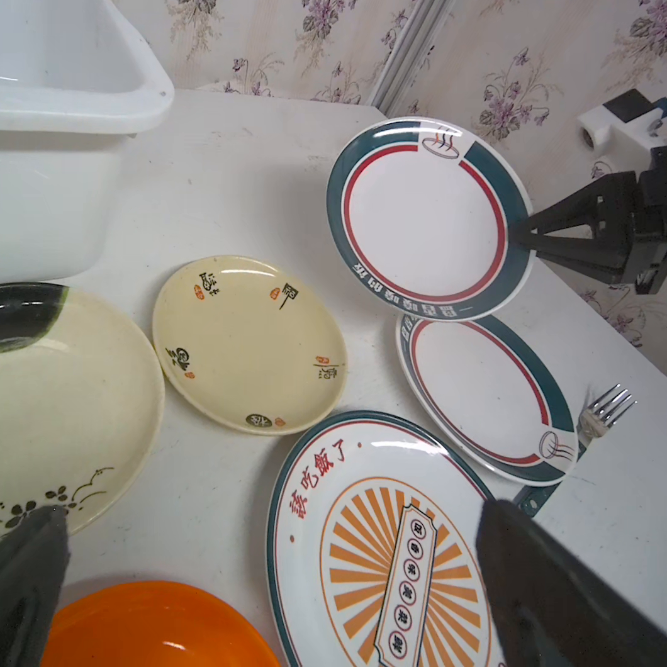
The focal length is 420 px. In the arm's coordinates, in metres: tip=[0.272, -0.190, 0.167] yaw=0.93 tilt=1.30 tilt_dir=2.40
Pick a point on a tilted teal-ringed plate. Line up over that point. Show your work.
Tilted teal-ringed plate: pixel (425, 219)
Spot straight below the gripper: (166, 652)
Gap right in the picture ≈ 0.160 m
Gap up in the picture ≈ 0.265 m
Picture right, in the arm's axes = (cos(yaw), sin(yaw)) = (cos(0.93), sin(0.93)) = (0.598, 0.802)
Picture up, in the arm's axes = (-sin(yaw), cos(yaw)) = (-0.802, 0.598)
Move = gap right × picture right + gap up × picture up = 0.160 × (0.598, 0.802) + 0.265 × (-0.802, 0.598) = (-0.117, 0.287) m
New position = tip + move = (0.272, -0.190) + (-0.117, 0.287) = (0.155, 0.097) m
Distance to move = √((-0.117)² + 0.287²) = 0.310 m
Lined up before the move (within 0.02 m)? 0.310 ≥ 0.02, so no
